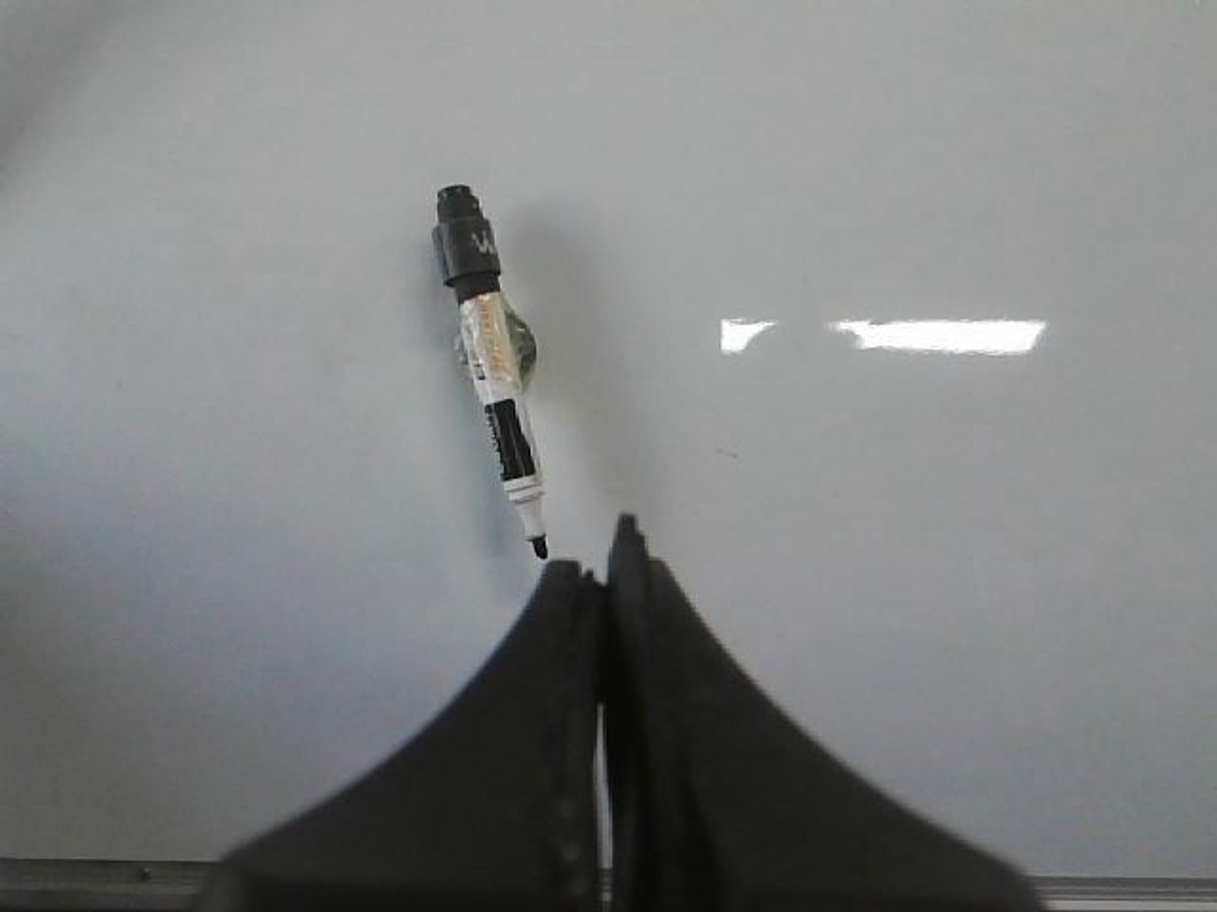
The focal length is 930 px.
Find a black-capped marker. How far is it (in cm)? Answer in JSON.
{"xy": [495, 392], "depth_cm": 33.2}
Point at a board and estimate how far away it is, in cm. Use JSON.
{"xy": [915, 572], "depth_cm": 35.0}
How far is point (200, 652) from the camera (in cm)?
36.4
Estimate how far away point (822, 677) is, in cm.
35.2
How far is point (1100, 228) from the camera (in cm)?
34.9
